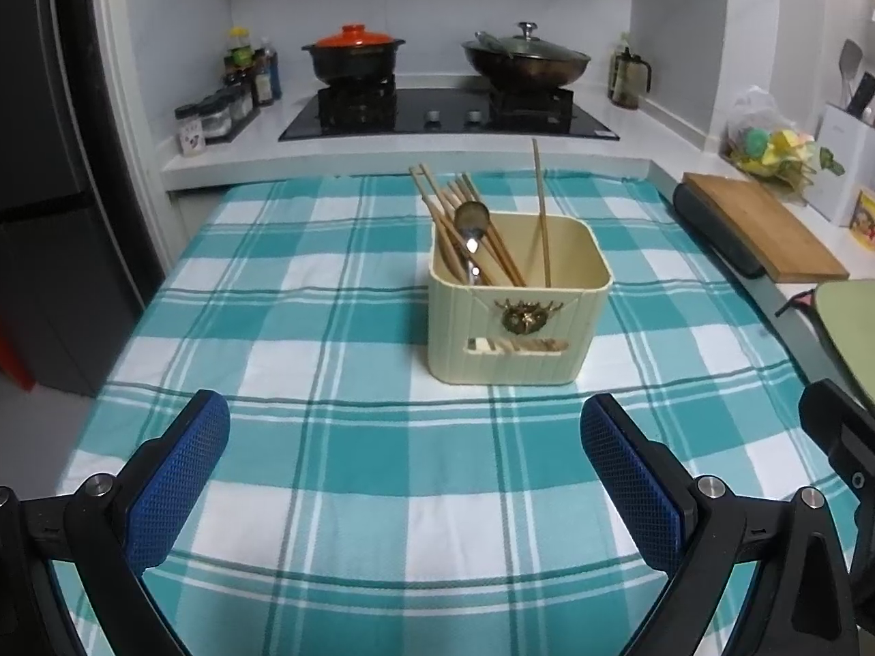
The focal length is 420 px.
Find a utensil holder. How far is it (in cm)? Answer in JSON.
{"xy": [532, 333], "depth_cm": 34.9}
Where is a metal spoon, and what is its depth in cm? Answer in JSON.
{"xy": [472, 216], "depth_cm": 39.8}
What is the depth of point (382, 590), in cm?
24.5
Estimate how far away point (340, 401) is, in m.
0.391
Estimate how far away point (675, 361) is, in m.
0.399
